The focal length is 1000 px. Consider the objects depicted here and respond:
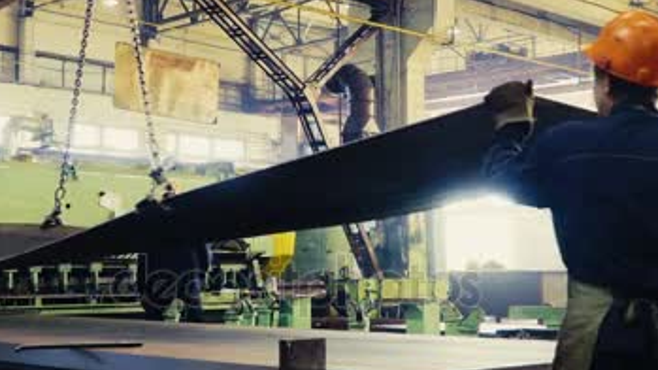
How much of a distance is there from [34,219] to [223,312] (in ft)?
6.05

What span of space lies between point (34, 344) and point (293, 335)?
86cm

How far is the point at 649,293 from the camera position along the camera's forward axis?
2094mm

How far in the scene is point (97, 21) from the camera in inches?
817

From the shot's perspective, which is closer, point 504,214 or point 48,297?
point 48,297

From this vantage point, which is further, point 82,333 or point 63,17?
point 63,17

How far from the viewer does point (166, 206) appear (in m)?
3.47

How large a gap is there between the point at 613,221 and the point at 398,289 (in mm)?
8380

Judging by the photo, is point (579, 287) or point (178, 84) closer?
point (579, 287)

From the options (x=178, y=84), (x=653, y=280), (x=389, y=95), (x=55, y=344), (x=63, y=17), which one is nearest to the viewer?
(x=653, y=280)

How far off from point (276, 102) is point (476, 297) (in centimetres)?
1150

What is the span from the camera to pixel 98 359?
246 cm

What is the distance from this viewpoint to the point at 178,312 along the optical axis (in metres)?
6.87

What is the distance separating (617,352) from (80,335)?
1753mm

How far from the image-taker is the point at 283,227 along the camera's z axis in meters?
3.53

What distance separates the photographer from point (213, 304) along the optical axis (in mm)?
8717

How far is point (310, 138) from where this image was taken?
11.1 m

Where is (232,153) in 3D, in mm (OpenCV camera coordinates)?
(-2190, -708, 22697)

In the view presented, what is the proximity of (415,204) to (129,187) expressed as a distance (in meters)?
6.18

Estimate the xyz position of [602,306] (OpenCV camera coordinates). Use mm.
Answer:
(571, 254, 2116)

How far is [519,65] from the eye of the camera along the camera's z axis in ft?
66.1

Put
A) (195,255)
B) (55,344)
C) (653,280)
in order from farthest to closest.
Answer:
1. (195,255)
2. (55,344)
3. (653,280)

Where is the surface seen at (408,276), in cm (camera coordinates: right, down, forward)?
(88, 101, 1116)
